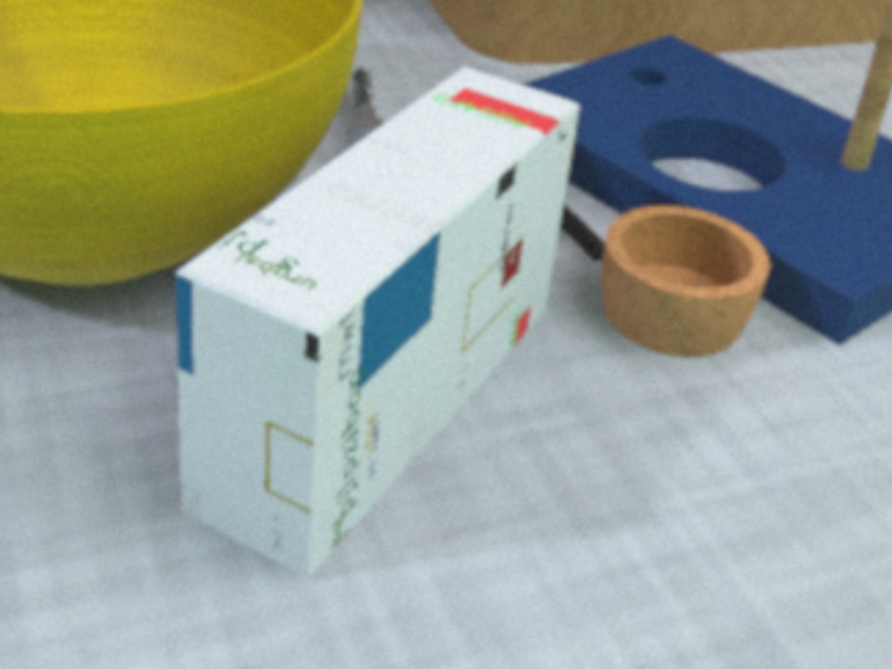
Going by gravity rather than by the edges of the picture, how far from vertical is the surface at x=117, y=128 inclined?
approx. 2 degrees
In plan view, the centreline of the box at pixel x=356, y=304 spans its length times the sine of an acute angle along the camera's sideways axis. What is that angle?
approx. 25 degrees
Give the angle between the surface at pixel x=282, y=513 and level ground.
approx. 90 degrees
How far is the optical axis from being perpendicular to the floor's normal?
approx. 37 degrees
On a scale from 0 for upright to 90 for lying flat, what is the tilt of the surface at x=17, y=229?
approx. 24 degrees
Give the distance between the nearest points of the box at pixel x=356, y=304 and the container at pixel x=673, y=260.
approx. 0.01 m
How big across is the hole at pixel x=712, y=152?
approx. 0.04 m
